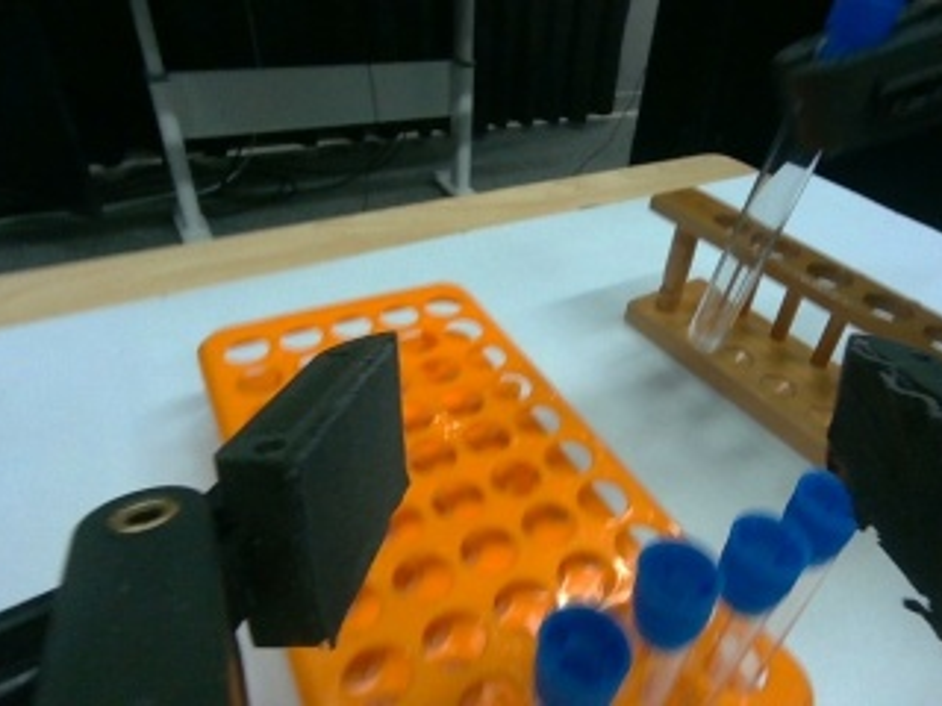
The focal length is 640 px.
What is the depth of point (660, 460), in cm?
31.2
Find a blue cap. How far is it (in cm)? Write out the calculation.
Location: (678, 578)
Edges: (677, 542), (677, 645)
Size in pixels = 645 - 542 = 103 px
True size ≈ 1.9 cm
Distance = focal length * true size / size in pixels = 640 * 1.9 / 103 = 11.8 cm
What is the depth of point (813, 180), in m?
0.649
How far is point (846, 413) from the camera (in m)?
0.097
